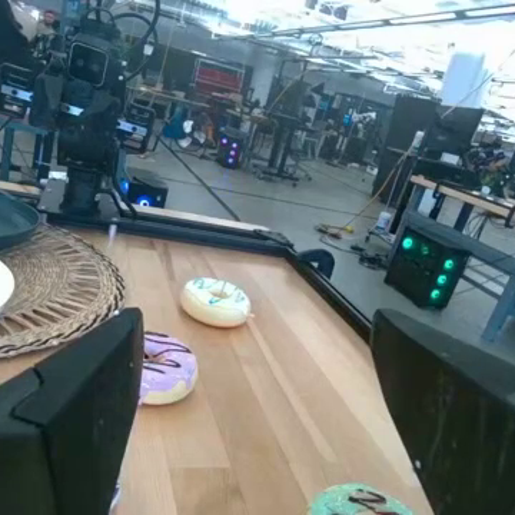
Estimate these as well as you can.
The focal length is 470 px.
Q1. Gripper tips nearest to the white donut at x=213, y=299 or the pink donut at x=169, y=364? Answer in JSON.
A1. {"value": "pink donut"}

